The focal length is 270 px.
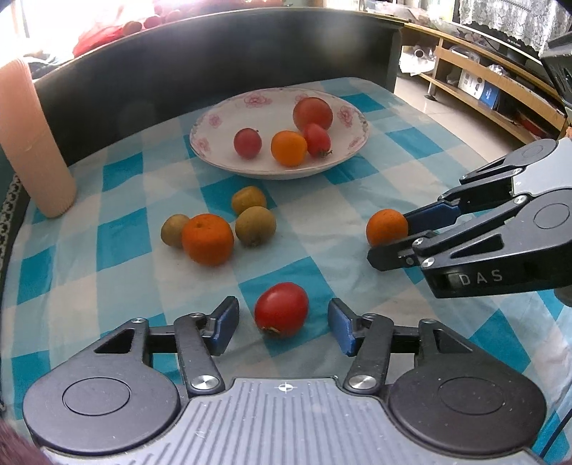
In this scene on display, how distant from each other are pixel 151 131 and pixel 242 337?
0.307 meters

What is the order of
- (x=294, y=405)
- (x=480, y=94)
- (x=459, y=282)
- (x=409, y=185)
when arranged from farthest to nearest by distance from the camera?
(x=480, y=94) > (x=409, y=185) > (x=459, y=282) > (x=294, y=405)

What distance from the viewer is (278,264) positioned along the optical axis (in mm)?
190

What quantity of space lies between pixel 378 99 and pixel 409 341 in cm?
38.5

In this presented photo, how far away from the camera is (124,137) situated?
309mm

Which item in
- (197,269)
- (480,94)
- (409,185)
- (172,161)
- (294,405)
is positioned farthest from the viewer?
(480,94)

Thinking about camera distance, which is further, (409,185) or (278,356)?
(409,185)

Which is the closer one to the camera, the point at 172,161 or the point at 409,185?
the point at 409,185

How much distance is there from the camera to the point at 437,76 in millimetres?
1005

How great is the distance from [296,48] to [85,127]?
1.052ft

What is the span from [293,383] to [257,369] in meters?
0.098

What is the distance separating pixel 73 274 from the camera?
179mm

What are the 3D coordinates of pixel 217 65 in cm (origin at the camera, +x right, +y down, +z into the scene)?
(-9.2, -23.7, 29.5)

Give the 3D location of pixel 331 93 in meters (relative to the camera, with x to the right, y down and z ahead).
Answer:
(0.071, -0.228, 0.363)

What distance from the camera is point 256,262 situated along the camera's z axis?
0.191m

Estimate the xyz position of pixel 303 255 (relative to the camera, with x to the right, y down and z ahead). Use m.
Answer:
(0.013, 0.010, 0.194)

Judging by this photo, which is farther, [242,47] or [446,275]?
[242,47]

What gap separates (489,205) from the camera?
135mm

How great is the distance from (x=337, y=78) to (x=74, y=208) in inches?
17.05

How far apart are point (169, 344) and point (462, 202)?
188mm

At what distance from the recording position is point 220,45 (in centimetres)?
27.3

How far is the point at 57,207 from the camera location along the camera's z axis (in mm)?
216

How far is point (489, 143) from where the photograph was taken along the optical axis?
869 mm
